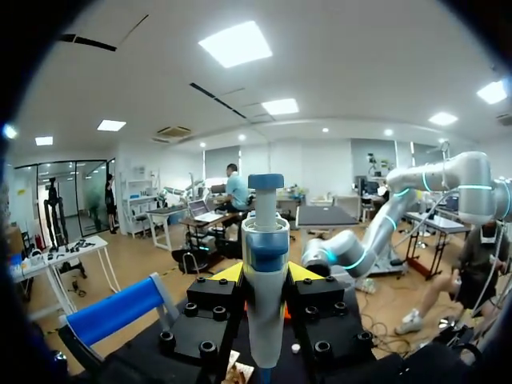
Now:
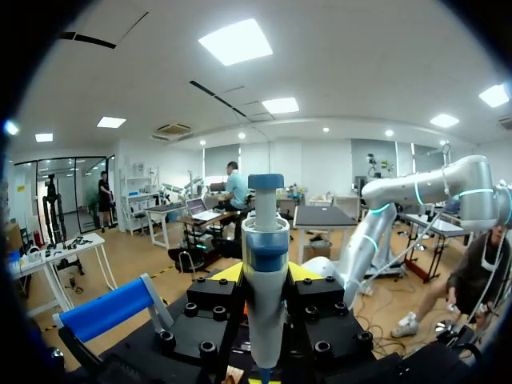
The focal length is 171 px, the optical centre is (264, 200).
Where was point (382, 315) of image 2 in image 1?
[385, 313]
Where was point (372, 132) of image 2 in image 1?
[371, 132]
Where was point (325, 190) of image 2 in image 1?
[325, 190]
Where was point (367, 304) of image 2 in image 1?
[371, 302]
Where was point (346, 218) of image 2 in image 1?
[348, 218]
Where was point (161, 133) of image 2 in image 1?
[161, 135]
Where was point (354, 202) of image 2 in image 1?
[355, 201]
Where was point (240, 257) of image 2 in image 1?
[241, 257]
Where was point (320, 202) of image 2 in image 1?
[321, 202]
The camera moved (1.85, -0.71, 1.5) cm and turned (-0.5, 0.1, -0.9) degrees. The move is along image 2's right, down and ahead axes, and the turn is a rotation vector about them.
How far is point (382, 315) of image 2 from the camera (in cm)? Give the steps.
In image 1: (385, 313)
Lens distortion: too large to triangulate
Depth by eye ~ 105.4 cm
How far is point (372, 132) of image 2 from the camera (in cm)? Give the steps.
In image 1: (371, 132)
Lens distortion: too large to triangulate
Depth by eye ~ 366.7 cm
